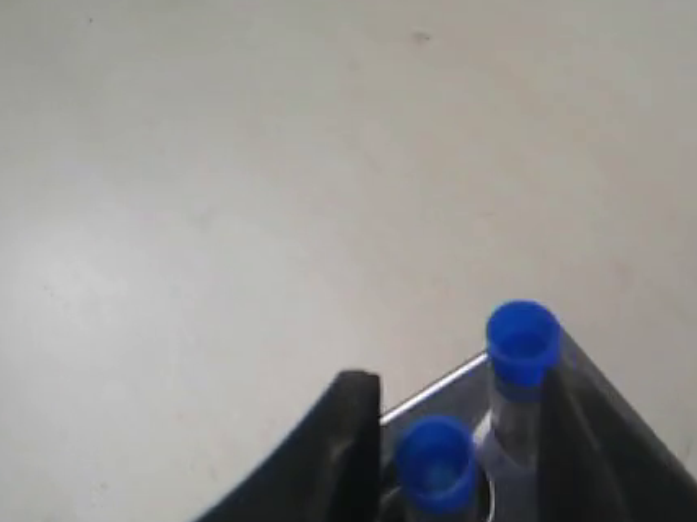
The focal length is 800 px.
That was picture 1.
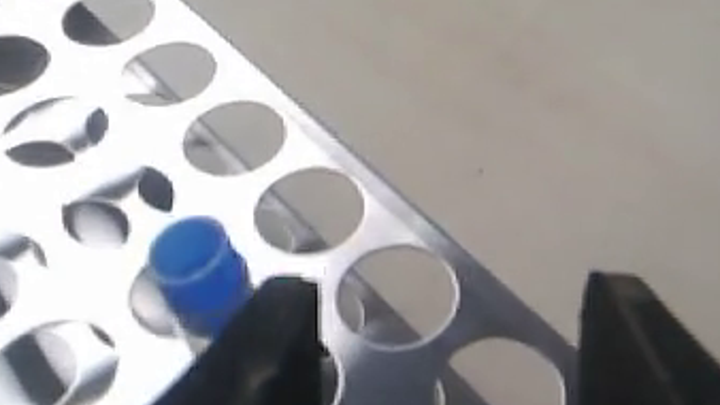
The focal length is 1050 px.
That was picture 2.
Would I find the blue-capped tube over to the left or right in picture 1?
right
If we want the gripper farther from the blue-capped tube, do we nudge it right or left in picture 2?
right
